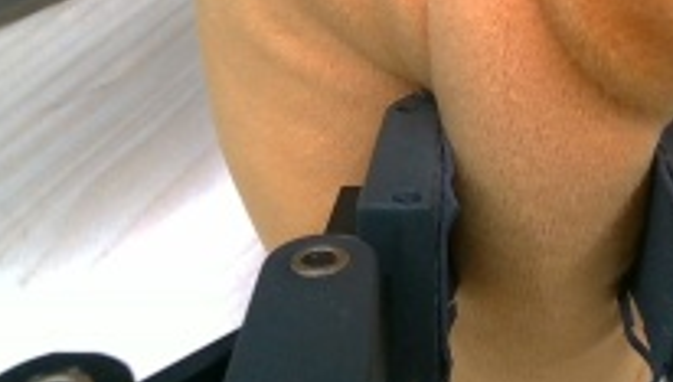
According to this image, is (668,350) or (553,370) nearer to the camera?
(668,350)

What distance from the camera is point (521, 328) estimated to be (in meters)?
0.096

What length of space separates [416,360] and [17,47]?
0.196m

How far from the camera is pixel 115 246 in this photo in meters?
0.199

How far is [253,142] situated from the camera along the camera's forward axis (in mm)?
127

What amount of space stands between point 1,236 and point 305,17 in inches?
5.38

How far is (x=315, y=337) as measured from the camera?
2.50 inches

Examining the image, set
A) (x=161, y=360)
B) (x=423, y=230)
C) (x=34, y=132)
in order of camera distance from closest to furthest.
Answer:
(x=423, y=230) → (x=161, y=360) → (x=34, y=132)

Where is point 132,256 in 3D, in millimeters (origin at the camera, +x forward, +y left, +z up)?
(197, 51, -16)

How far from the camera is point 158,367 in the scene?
183 mm

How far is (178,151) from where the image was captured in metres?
0.211

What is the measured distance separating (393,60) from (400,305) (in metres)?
0.034

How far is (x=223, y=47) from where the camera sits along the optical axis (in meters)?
0.118

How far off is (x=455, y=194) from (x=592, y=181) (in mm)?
17

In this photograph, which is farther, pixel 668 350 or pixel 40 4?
pixel 40 4

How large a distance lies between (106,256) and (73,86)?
2.28 inches

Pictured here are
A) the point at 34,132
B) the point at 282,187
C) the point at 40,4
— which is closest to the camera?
the point at 282,187

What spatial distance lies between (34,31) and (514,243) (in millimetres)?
197

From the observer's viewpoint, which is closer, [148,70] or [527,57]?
[527,57]

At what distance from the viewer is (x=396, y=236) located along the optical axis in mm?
77

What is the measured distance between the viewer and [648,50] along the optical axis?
7.2 centimetres

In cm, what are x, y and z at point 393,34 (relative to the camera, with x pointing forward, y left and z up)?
(9.1, -0.8, 2.0)

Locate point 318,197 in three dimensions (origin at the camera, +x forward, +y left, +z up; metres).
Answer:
(0.124, 0.002, -0.001)
